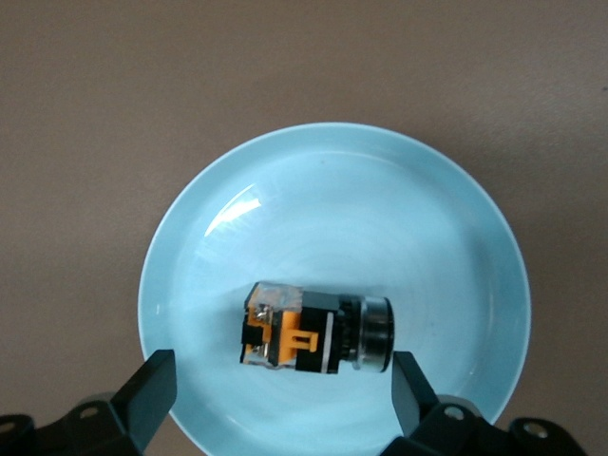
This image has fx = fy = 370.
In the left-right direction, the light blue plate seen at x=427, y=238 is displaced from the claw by 70 mm to the right.
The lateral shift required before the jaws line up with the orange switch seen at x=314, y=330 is 14 mm to the right.
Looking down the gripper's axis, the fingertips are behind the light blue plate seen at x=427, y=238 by 22 mm.
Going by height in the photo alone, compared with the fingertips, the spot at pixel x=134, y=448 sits lower.
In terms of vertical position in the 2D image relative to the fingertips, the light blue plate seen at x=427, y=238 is further up.
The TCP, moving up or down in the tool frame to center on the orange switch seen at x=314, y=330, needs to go 21 mm up.
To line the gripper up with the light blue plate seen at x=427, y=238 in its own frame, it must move 57 mm up.
